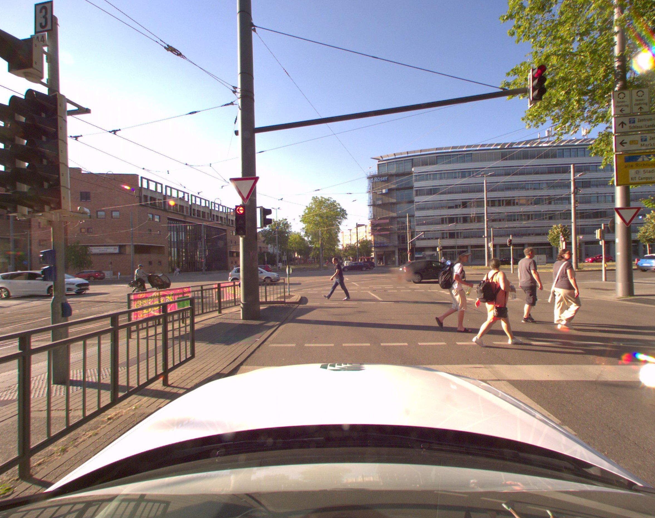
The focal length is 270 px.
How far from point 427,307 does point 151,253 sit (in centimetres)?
6716

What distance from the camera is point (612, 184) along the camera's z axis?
976 centimetres

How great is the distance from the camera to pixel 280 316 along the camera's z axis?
780 cm

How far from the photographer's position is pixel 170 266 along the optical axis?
2496 inches

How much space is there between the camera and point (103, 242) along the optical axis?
54288 millimetres

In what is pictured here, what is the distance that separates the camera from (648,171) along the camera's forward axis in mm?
9460

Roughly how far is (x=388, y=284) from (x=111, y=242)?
5901 centimetres

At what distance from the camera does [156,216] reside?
5998 cm

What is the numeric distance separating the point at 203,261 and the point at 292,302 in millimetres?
58270

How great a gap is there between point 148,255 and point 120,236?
5861 millimetres

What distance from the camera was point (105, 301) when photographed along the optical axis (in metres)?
14.1

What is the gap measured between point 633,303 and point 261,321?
1216 centimetres

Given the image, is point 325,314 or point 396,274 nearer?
point 325,314

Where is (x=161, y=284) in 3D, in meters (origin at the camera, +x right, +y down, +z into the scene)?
(-9.00, 1.37, 15.14)

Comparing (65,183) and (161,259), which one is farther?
(161,259)

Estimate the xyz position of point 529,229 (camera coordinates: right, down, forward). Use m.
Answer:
(43.05, -6.12, 55.36)

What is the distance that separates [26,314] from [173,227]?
59255 mm

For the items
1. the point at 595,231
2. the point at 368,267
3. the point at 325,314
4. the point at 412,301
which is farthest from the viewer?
the point at 368,267

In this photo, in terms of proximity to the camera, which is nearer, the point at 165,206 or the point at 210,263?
the point at 165,206

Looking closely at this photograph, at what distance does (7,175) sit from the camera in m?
3.46

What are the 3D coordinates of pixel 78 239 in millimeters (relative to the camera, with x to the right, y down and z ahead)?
(-47547, -3720, 53907)

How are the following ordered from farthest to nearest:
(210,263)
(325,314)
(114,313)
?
(210,263) > (325,314) > (114,313)

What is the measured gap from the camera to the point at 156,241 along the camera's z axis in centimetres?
5949
